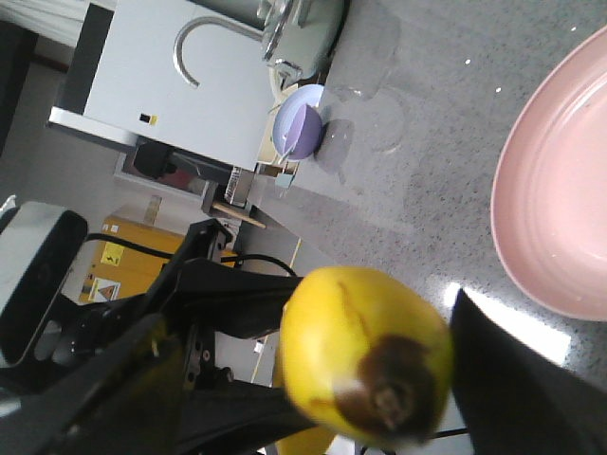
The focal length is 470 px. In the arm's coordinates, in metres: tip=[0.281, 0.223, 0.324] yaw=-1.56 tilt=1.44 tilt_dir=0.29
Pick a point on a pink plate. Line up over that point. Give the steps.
Pink plate: at (548, 199)
Spot straight below the gripper: (312, 344)
Offset right in the picture: about -0.024 m (as if seen from straight overhead; perspective puts the point's pixel right of the landing spot)
Offset up in the picture: about 0.208 m
Picture right, in the arm's axes = (cos(yaw), sin(yaw)) = (cos(-1.56), sin(-1.56)) = (0.011, -1.000)
Picture up, in the arm's axes = (-sin(yaw), cos(yaw)) = (1.000, 0.011)
Move = offset right * picture right + offset up * picture up = -0.024 * (0.011, -1.000) + 0.208 * (1.000, 0.011) = (0.208, 0.026) m
New position = tip + move = (0.281, 0.223) + (0.208, 0.026) = (0.489, 0.249) m
Length of the move = sqrt(0.208^2 + 0.026^2) = 0.210 m
Lined up before the move (within 0.02 m)? 0.210 >= 0.02, so no
